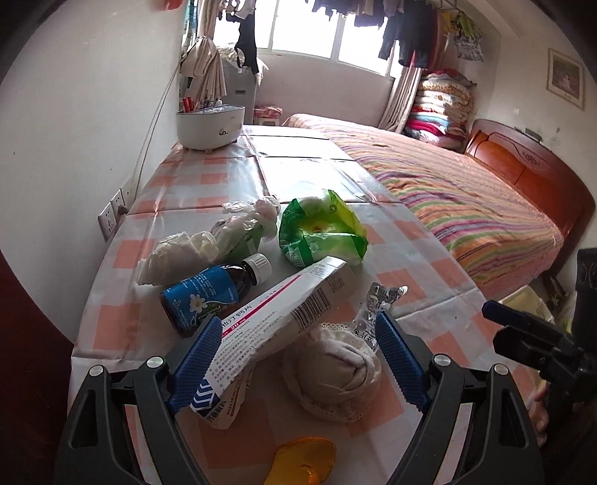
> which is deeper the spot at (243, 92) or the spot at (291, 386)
the spot at (243, 92)
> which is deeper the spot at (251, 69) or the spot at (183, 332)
the spot at (251, 69)
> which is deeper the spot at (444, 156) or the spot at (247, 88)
the spot at (247, 88)
